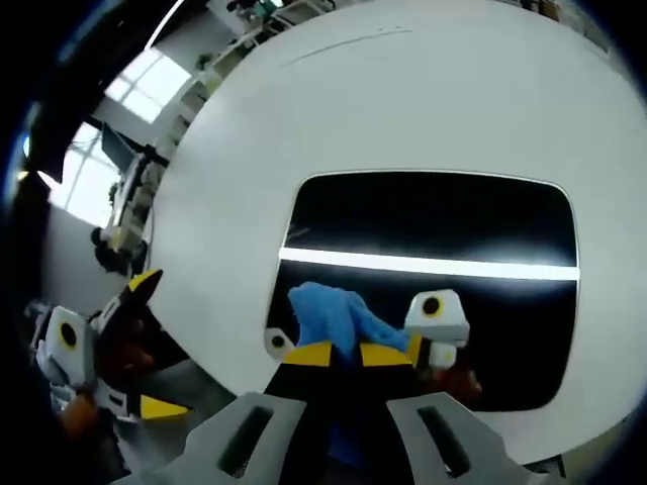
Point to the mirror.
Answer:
[434, 226]

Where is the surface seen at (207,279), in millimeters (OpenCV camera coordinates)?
(-157, 40, 227)

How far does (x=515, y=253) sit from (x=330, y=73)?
1.092 ft

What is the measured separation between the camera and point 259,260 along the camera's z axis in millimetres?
195

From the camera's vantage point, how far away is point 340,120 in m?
0.202

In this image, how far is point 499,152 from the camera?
0.399 feet

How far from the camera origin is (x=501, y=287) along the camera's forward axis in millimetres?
100

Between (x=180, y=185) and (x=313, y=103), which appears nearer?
(x=313, y=103)

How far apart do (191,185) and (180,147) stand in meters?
0.369

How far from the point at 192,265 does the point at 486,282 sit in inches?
13.03

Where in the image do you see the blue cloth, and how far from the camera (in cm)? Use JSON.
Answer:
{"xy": [330, 315], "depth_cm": 11.0}

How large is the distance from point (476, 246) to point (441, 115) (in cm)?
12.7

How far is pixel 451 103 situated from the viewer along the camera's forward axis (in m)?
0.150

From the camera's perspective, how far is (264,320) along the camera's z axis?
174 mm

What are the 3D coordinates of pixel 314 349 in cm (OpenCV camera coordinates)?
(-1.0, 5.0, 9.6)

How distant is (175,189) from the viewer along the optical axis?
0.388 meters

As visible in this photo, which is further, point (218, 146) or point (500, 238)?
point (218, 146)

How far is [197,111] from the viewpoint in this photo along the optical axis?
2977mm
